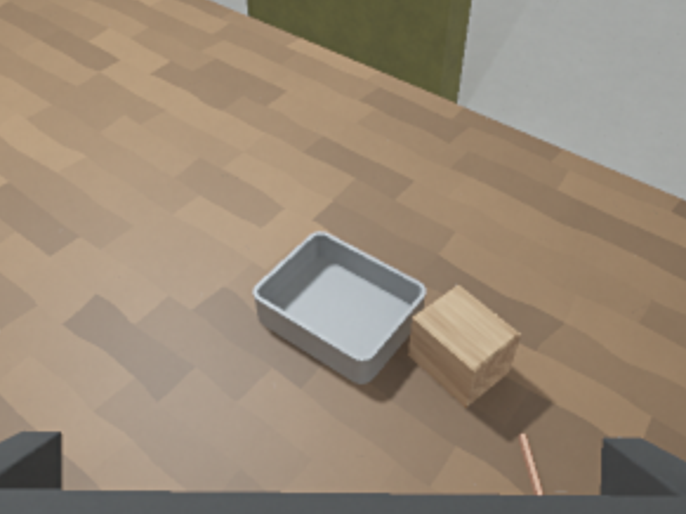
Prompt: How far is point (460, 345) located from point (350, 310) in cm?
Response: 7.5

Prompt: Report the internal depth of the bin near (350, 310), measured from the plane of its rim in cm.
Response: 1.9

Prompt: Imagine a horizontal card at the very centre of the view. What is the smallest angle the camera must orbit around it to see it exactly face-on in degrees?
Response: 43

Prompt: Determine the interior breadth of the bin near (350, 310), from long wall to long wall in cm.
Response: 5.4

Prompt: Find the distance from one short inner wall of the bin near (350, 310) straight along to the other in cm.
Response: 7.0

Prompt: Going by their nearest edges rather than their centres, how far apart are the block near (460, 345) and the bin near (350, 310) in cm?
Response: 0.7

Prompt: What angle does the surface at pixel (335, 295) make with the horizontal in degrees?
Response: 0

